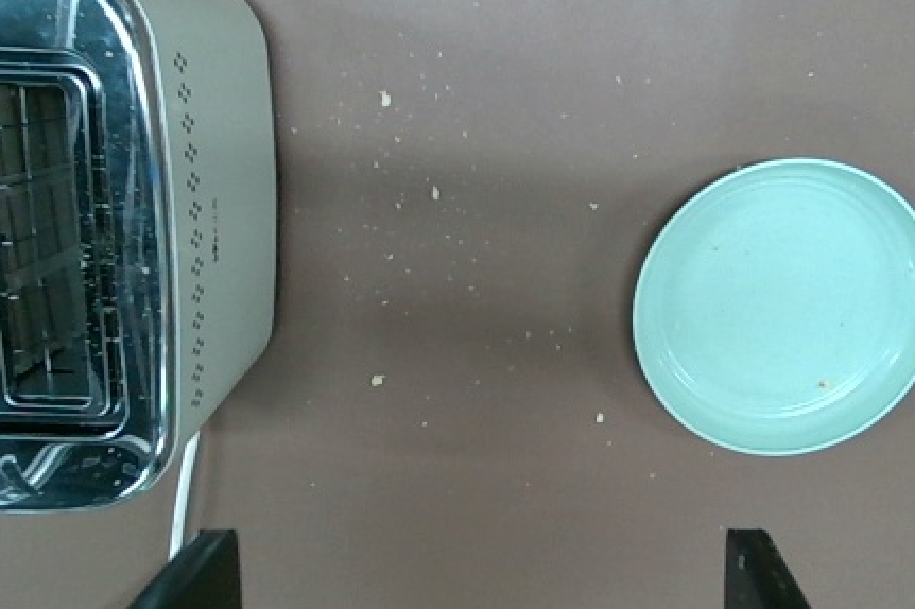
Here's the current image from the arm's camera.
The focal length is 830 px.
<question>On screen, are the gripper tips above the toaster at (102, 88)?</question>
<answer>no</answer>
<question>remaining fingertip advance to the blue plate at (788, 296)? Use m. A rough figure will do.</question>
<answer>0.37 meters</answer>
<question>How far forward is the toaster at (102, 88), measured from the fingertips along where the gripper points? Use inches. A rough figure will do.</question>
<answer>7 inches</answer>
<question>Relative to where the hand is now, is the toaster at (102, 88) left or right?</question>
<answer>left</answer>
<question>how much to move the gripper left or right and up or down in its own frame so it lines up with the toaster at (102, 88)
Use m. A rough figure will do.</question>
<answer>left: 0.16 meters / up: 0.11 meters</answer>
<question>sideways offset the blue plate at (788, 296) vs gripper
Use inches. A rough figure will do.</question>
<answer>right: 7 inches</answer>
